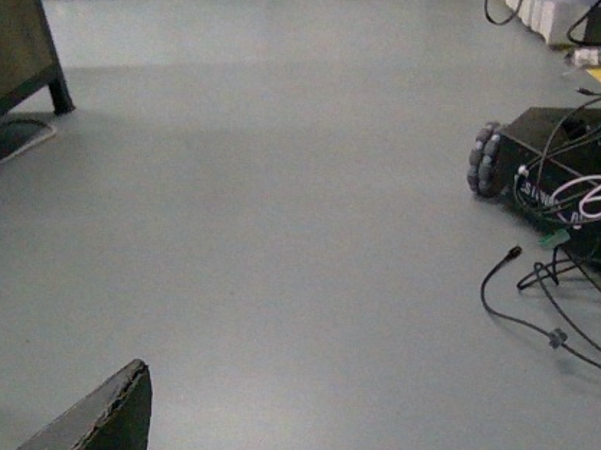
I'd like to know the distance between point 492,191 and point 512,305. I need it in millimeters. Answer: As the crow flies, point 492,191 to point 512,305 is 319 millimeters.
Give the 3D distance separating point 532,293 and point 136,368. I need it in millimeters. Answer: The distance separating point 532,293 and point 136,368 is roughly 900 millimeters.
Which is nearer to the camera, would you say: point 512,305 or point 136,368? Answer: Comparing point 512,305 and point 136,368, the smaller distance from the camera belongs to point 136,368.
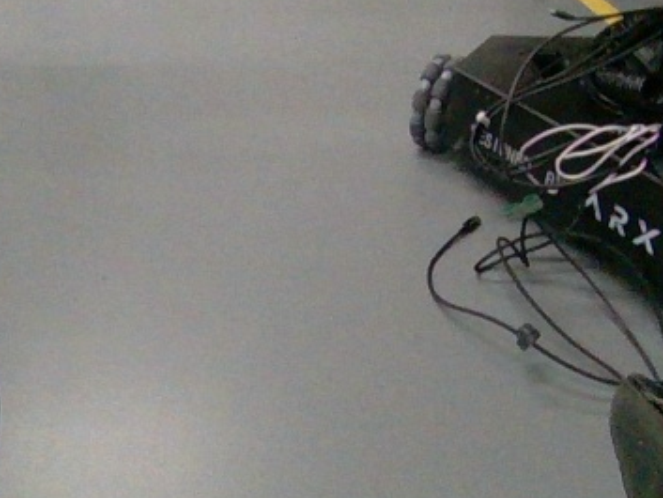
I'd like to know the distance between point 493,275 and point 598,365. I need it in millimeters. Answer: As the crow flies, point 493,275 to point 598,365 is 180 millimeters.
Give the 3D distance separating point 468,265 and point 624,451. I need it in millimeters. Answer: The distance separating point 468,265 and point 624,451 is roughly 882 millimeters.
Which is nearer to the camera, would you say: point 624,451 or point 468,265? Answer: Comparing point 624,451 and point 468,265, the smaller distance from the camera belongs to point 624,451.
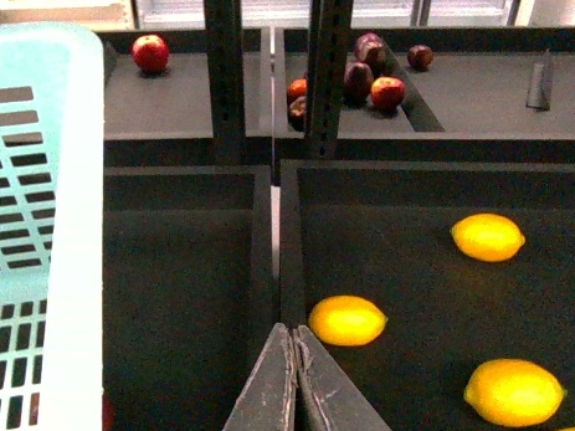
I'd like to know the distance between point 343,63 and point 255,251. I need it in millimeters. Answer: As the crow flies, point 343,63 to point 255,251 is 318 millimeters.
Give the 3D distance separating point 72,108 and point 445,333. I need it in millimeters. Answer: The distance separating point 72,108 and point 445,333 is roughly 514 millimeters.
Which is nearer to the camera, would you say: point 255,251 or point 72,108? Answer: Comparing point 255,251 and point 72,108, the smaller distance from the camera belongs to point 72,108.
